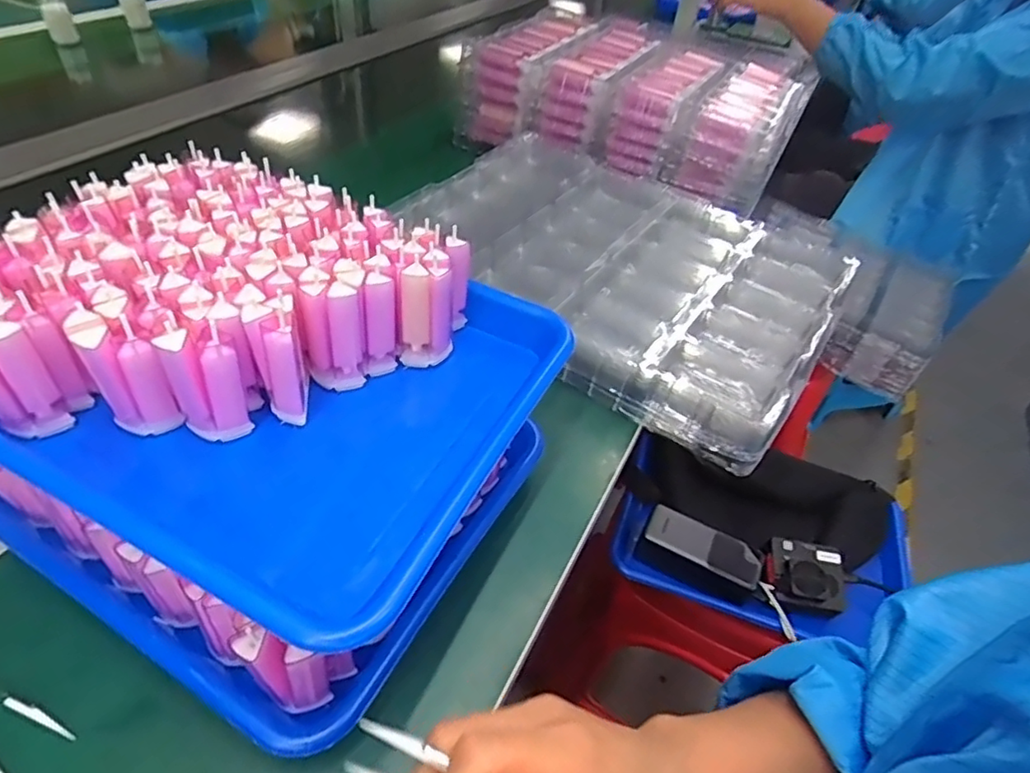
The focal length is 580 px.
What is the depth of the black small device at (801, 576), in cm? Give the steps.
Opposite edges: (765, 576), (847, 576)
Physical span ≈ 8.9 cm
Span in the image = 847 − 765 = 82 px
Depth = focal length × physical span / span in the image = 580 × 8.9 / 82 = 63.0 cm
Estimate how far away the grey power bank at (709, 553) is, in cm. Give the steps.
Opposite edges: (650, 518), (760, 573)
Physical span ≈ 13.6 cm
Span in the image = √((760 − 650)² + (573 − 518)²) = 123 px
Depth = focal length × physical span / span in the image = 580 × 13.6 / 123 = 64.1 cm
